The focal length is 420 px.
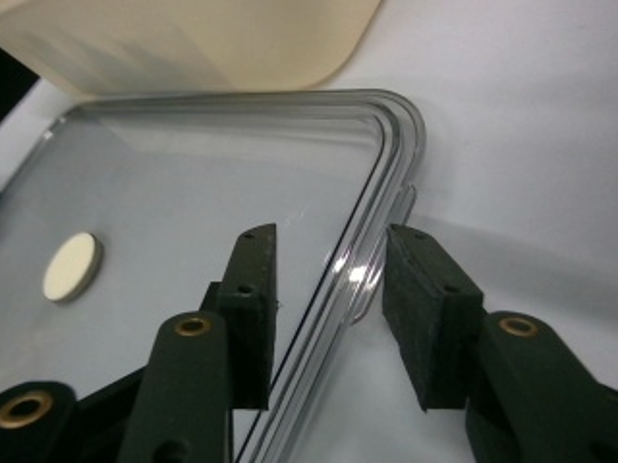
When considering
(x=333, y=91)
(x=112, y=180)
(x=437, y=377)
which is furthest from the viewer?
(x=112, y=180)

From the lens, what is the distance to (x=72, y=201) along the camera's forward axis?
0.238 m

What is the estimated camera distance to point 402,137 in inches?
5.51

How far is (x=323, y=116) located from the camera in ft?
0.542

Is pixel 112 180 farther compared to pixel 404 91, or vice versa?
pixel 112 180

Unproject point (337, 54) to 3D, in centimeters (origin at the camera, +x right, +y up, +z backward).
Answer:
(1.1, 7.2, -17.0)

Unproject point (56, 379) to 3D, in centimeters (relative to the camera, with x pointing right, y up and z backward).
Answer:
(-10.3, -6.1, -16.7)

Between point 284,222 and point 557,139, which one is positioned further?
point 284,222

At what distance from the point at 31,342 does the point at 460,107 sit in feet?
0.677

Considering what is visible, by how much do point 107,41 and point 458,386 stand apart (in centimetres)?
22.2

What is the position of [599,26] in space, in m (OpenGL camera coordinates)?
(0.087, 0.061, -0.127)

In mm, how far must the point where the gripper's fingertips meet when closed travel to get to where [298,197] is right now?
44

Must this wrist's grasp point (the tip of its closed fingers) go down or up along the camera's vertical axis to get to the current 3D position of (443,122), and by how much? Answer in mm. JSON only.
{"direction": "up", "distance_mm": 42}

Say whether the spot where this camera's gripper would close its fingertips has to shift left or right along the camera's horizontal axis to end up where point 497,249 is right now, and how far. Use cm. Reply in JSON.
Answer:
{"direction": "right", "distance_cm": 4.3}

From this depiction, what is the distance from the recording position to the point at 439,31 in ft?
0.521

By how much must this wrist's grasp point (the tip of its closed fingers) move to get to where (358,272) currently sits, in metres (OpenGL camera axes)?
(0.009, -0.006, -0.010)

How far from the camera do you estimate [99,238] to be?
0.204 metres

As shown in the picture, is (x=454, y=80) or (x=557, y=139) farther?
(x=454, y=80)

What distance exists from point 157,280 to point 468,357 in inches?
5.14

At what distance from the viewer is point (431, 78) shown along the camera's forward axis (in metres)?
0.149

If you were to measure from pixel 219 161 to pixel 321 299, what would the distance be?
0.092 metres

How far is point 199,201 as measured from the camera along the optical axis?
17.9cm

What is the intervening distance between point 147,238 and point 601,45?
0.583 feet

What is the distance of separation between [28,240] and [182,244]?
135 mm

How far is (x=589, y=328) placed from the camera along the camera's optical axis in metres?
0.091

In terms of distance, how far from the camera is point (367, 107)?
156 mm

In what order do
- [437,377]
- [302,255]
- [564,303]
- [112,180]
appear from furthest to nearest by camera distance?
1. [112,180]
2. [302,255]
3. [564,303]
4. [437,377]
